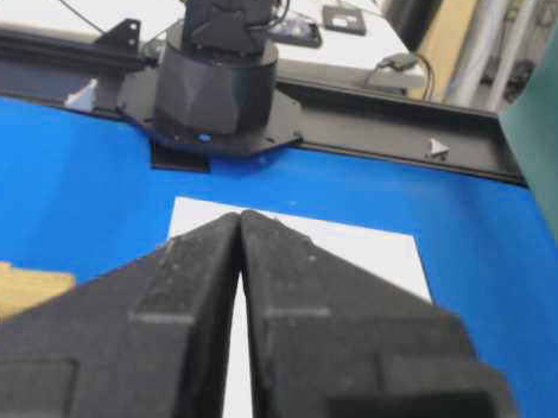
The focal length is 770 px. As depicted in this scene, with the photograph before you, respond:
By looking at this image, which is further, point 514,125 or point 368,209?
point 514,125

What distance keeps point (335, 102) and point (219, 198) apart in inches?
11.42

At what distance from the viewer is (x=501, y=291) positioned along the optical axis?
2.149 ft

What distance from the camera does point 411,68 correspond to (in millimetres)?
1110

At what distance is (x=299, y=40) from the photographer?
3.717ft

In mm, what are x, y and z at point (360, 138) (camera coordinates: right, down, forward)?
(90, -79, 863)

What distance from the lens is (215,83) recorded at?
28.76 inches

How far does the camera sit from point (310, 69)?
1090mm

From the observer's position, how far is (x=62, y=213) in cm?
63.6

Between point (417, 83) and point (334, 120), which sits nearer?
point (334, 120)

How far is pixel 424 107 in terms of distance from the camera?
0.938 metres

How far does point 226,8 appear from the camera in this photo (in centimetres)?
68.8

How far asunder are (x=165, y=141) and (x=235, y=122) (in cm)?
7.2

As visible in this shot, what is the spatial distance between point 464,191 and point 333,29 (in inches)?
20.34

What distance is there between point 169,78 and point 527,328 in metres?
0.399

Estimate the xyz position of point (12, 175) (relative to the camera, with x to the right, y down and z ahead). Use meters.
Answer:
(-0.235, -0.030, 0.672)

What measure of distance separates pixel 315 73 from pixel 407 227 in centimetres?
43.7

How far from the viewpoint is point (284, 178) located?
2.476 ft

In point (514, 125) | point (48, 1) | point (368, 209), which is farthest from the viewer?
point (48, 1)

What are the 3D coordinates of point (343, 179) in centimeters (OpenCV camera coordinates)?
(6.4, -2.9, 77.3)

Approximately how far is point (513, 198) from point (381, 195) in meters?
0.145

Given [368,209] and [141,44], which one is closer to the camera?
[368,209]

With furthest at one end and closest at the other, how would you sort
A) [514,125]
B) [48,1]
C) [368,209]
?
[48,1] → [514,125] → [368,209]
